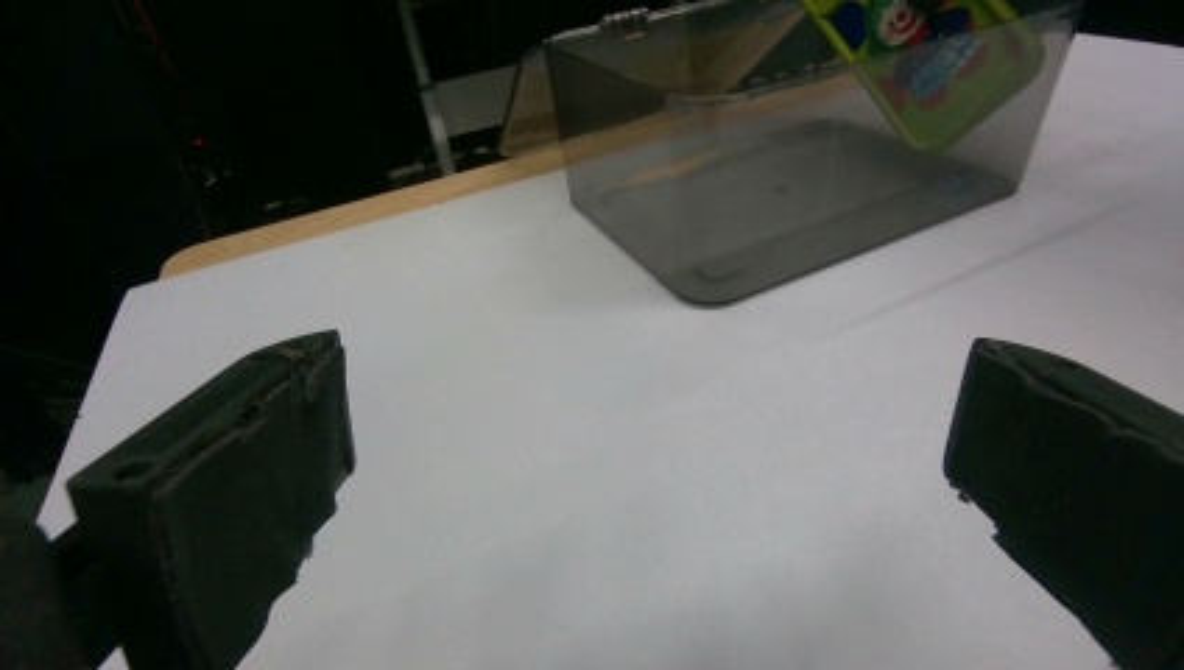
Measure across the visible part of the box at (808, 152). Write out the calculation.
Actual size ≈ 25.2 cm
Endpoints: (565, 152), (1029, 152)
Size in pixels = 1029 − 565 = 464 px
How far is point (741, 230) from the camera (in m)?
0.27
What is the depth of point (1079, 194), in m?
0.33
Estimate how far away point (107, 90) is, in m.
1.10
